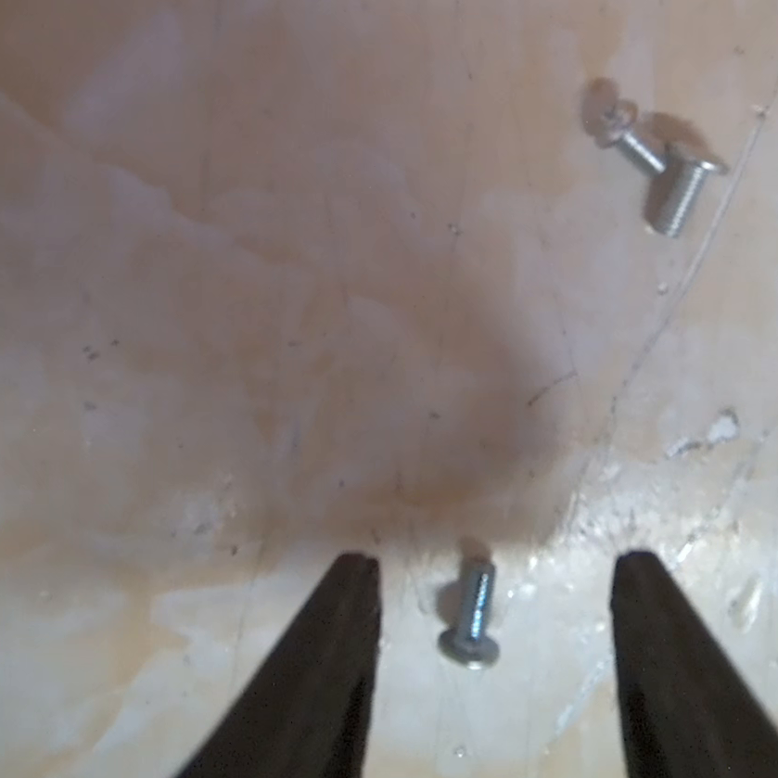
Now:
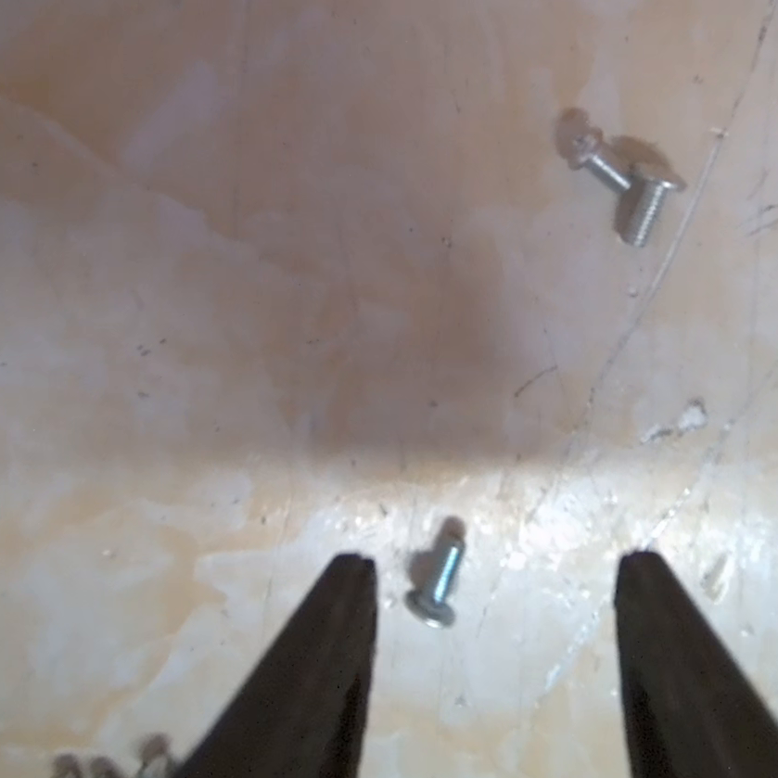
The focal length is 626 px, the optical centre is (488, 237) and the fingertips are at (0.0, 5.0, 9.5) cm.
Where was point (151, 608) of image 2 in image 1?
[98, 657]
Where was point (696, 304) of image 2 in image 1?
[731, 302]
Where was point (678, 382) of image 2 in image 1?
[709, 389]
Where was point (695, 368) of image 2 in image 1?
[727, 373]
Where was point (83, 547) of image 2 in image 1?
[15, 587]
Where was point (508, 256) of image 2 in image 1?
[523, 246]
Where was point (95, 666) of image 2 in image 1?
[28, 727]
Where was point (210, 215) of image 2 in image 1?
[173, 193]
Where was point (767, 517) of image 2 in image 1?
out of view
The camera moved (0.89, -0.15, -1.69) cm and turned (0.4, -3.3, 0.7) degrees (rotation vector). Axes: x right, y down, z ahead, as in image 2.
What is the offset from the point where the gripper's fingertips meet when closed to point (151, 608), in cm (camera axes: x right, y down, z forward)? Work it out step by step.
In image 1: (98, 657)
Lens distortion: small
Corrected for the turn = (98, 657) rotated by (-0.4, 3.3, -0.7) degrees = (150, 654)
Parallax in y = 654 − 608 = 46 px
Pixels from centre = 654 − 237 = 417 px
Depth = (focal length × move down − pixels from centre × move ahead) / parallax = (626 × (-0.15) − 417 × (-1.69)) / 46 = (-93.9 − (-704.73)) / 46 = 610.83 / 46 = 13.3 cm
Right of the camera ≈ -7.2 cm
Down from the camera ≈ 7.4 cm
Offset = (right, down, depth) − fingertips = (-7.2, 7.4, 13.3) − (0.0, 5.0, 9.5) = (-7.2, 2.4, 3.8) cm
If I closed now, would that point be between the fingertips? no
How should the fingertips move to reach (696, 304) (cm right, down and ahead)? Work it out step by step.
In image 1: (731, 302)
Lens distortion: small
Corrected for the turn = (731, 302) rotated by (-0.4, 3.3, -0.7) degrees = (775, 305)
Parallax in x = 775 − 696 = 79 px
Pixels from centre = 775 − 488 = 287 px
Depth = (focal length × move right − pixels from centre × move ahead) / parallax = (626 × 0.89 − 287 × (-1.69)) / 79 = (557.14 − (-485.03)) / 79 = 1042.17 / 79 = 13.2 cm
Right of the camera = (x − centre x) × depth / focal length = (696 − 488) × 13.2 / 626 = 4.4 cm
Down from the camera = (y − centre y) × depth / focal length = (304 − 237) × 13.2 / 626 = 1.4 cm
Offset = (right, down, depth) − fingertips = (4.4, 1.4, 13.2) − (0.0, 5.0, 9.5) = (4.4, -3.6, 3.7) cm
If I closed now, would that point be between the fingertips? no
